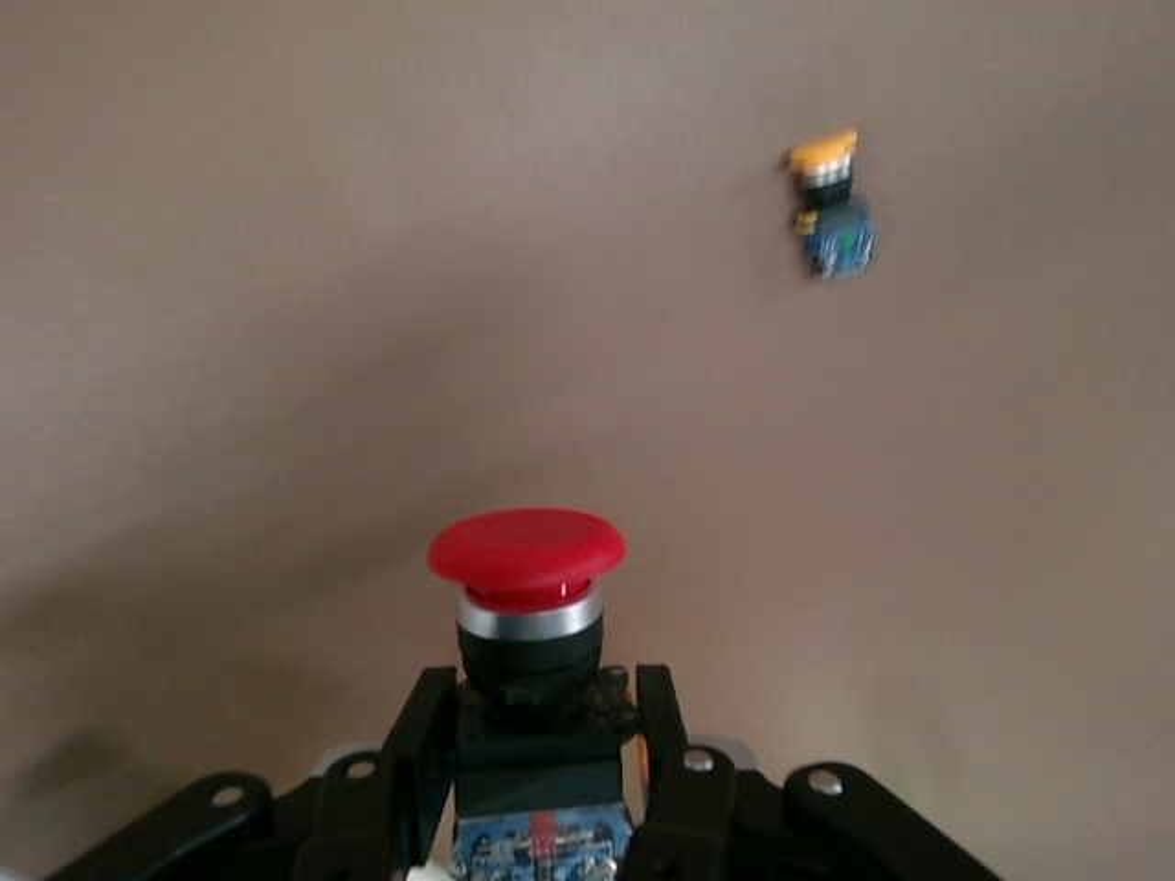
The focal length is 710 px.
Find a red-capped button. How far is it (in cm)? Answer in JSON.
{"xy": [524, 560], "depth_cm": 13.6}
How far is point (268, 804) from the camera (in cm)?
11.0
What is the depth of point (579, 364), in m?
0.457
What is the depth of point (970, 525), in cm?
53.1
